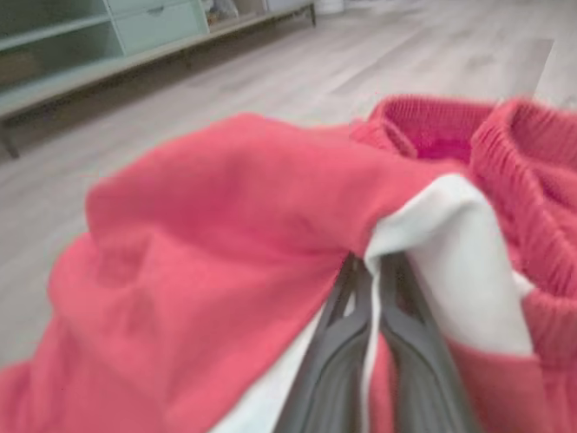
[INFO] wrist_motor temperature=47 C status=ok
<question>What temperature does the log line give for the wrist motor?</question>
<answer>The log line gives 47 C.</answer>
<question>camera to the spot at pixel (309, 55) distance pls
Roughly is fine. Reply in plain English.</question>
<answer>About 2.2 metres.</answer>
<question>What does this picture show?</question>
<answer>It shows a close view of a red garment with a white stripe held in gray gripper jaws, with a pale green cabinet on a light wood-look floor behind it.</answer>
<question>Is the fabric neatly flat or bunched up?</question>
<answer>The fabric is bunched up.</answer>
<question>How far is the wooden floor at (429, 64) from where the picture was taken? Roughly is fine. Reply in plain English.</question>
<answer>It's about 1.8 metres away.</answer>
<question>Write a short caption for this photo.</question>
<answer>A dark gripper pinches a red and white garment above a pale floor.</answer>
